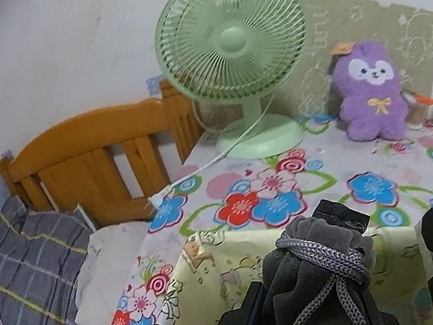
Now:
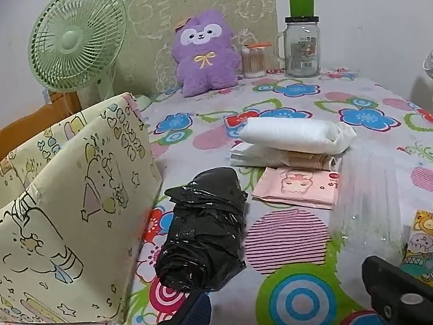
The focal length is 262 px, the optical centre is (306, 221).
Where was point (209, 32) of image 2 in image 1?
[383, 72]
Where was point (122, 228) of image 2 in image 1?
out of view
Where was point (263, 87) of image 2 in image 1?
out of view
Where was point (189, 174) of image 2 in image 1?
out of view
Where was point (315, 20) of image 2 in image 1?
out of view
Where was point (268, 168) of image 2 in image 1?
out of view
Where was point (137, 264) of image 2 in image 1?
out of view
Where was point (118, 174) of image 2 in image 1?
out of view
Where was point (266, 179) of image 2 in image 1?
out of view
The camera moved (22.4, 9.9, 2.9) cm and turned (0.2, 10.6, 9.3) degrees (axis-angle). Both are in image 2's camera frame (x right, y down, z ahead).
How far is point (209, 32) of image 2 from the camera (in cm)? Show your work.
In image 1: (383, 72)
Lens distortion: too large to triangulate
Estimated depth ≈ 41.9 cm
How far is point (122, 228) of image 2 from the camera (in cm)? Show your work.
In image 1: out of view, so can't triangulate
Estimated depth ≈ 13.9 cm
